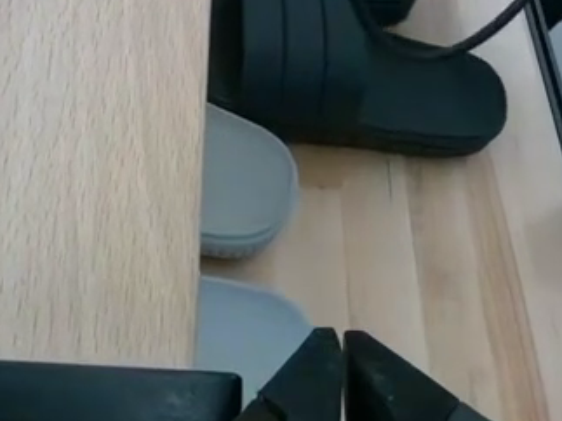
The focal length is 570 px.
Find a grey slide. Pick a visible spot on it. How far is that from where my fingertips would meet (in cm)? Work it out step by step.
Where the fingertips would meet: pixel (342, 353), depth ≈ 11.0 cm
Grey slide: pixel (253, 190), depth ≈ 29.3 cm
Forward = object depth - fingertip depth = 29.3 - 11.0 = 18.3 cm
Right of the fingertips ≈ -2.9 cm
Down from the fingertips ≈ -5.3 cm
Total distance = sqrt(forward^2 + right^2 + down^2) = sqrt(18.3^2 + (-2.9)^2 + (-5.3)^2) = 19.3 cm
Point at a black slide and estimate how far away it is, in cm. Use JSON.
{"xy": [303, 75], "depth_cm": 31.0}
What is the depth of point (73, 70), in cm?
14.4
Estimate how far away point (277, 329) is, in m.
0.278
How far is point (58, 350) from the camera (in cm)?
11.7
